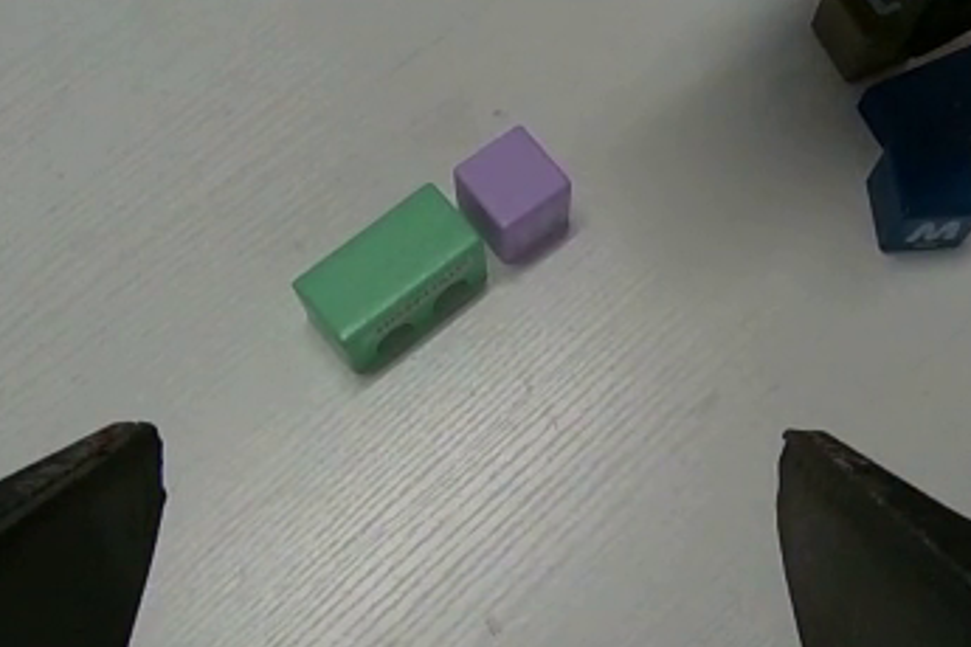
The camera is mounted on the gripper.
- To slide the green block at x=395, y=282 away from the blue cube at x=927, y=189, which way should I push it, right or left, from the camera's view?
[1] left [2] right
- [1]
- To slide the blue cube at x=927, y=189 until it touches the purple cube at x=513, y=192, which way, left or right, must the blue cube at x=927, y=189 be pushed as seen in the image?
[1] left [2] right
- [1]
